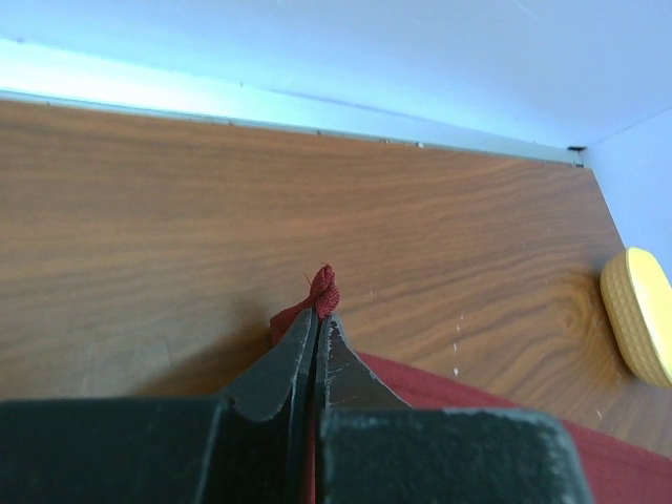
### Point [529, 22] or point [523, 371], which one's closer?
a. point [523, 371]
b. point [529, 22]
b

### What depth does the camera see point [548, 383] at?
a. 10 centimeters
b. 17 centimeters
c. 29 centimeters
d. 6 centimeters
c

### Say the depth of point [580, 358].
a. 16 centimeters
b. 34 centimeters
b

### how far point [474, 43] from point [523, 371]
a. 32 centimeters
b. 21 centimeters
b

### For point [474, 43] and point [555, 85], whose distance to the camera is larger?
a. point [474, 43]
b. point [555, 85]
b

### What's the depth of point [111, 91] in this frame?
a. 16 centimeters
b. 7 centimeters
a

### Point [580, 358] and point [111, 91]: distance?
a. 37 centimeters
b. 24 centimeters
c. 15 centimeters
a

